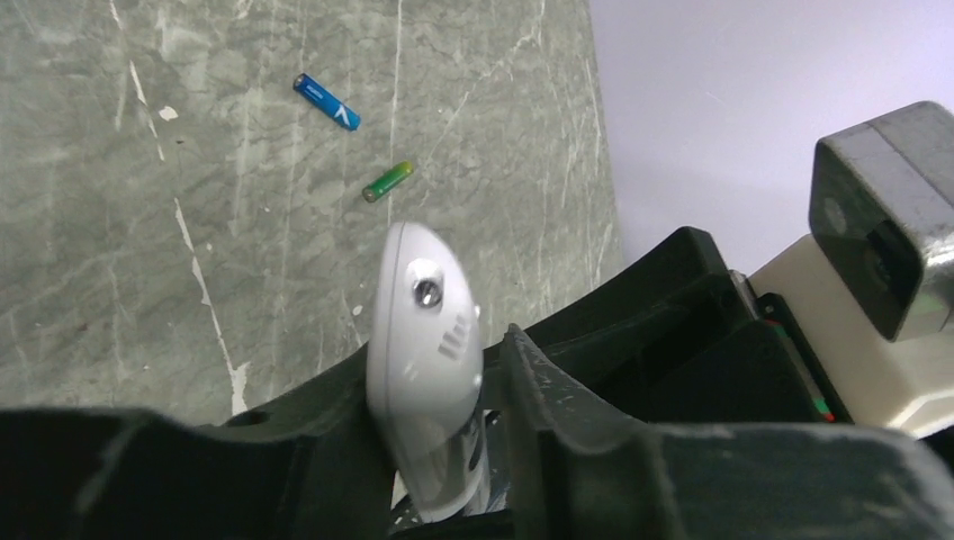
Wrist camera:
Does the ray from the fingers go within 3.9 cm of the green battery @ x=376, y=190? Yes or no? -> no
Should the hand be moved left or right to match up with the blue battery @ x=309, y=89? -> For the blue battery @ x=309, y=89, it's left.
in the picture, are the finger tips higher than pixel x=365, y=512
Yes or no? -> Yes.
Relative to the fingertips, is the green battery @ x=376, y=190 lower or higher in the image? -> In the image, the green battery @ x=376, y=190 appears higher than the fingertips.
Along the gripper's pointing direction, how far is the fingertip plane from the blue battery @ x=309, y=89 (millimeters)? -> Around 165 mm to go.
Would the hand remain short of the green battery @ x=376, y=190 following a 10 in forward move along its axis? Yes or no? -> no
